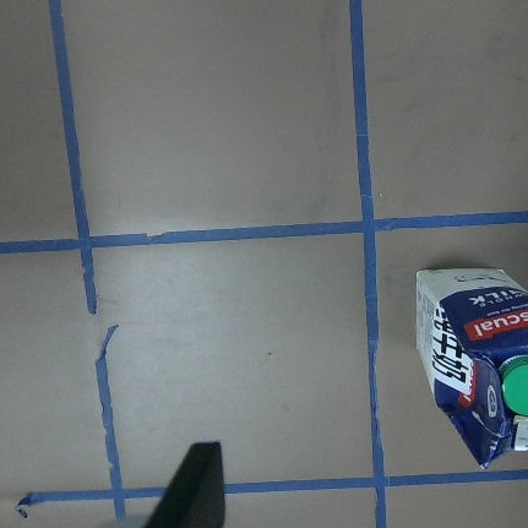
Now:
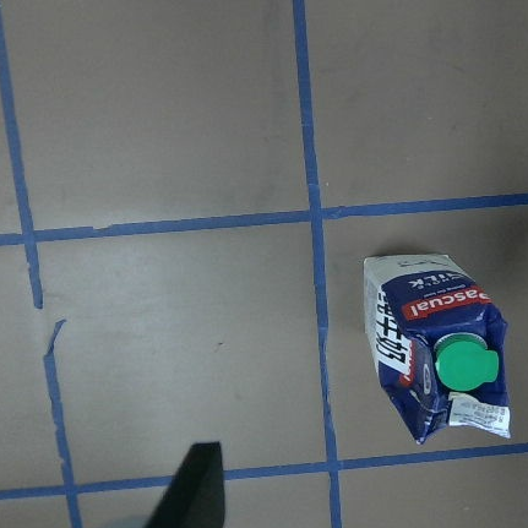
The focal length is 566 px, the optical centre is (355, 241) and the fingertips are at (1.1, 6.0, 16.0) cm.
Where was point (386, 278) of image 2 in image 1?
[444, 294]
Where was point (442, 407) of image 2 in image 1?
[508, 431]
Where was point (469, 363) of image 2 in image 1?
out of view
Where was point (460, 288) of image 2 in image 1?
[525, 307]
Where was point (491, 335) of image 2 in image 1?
out of view
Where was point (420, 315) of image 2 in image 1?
[485, 335]
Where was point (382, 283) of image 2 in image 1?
[440, 299]
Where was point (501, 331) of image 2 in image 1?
out of view
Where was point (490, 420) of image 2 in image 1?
out of view
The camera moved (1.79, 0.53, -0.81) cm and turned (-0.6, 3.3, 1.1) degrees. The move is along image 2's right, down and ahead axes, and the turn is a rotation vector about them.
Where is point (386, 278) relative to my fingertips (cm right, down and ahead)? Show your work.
In image 1: (444, 294)
Lens distortion: small
Corrected for the turn = (444, 294) rotated by (0.6, -3.3, -1.1) degrees = (412, 286)
Shift in x = 412 − 386 = 26 px
Pixels from centre = 412 − 355 = 57 px
Depth = (focal length × move right − pixels from centre × move ahead) / shift = (566 × 1.79 − 57 × (-0.81)) / 26 = (1013.14 − (-46.17)) / 26 = 1059.31 / 26 = 40.7 cm
Right of the camera = (x − centre x) × depth / focal length = (386 − 355) × 40.7 / 566 = 2.2 cm
Down from the camera = (y − centre y) × depth / focal length = (278 − 241) × 40.7 / 566 = 2.7 cm
From the fingertips = (right, down, depth) − fingertips = (2.2, 2.7, 40.7) − (1.1, 6.0, 16.0) = (1.1, -3.3, 24.7) cm
Between the fingers? no
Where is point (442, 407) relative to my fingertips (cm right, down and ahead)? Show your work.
In image 1: (508, 431)
Lens distortion: small
Corrected for the turn = (508, 431) rotated by (0.6, -3.3, -1.1) degrees = (477, 419)
Shift in x = 477 − 442 = 35 px
Pixels from centre = 477 − 355 = 122 px
Depth = (focal length × move right − pixels from centre × move ahead) / shift = (566 × 1.79 − 122 × (-0.81)) / 35 = (1013.14 − (-98.82)) / 35 = 1111.96 / 35 = 31.8 cm
Right of the camera = (x − centre x) × depth / focal length = (442 − 355) × 31.8 / 566 = 4.9 cm
Down from the camera = (y − centre y) × depth / focal length = (407 − 241) × 31.8 / 566 = 9.3 cm
From the fingertips = (right, down, depth) − fingertips = (4.9, 9.3, 31.8) − (1.1, 6.0, 16.0) = (3.8, 3.3, 15.8) cm
Between the fingers? no
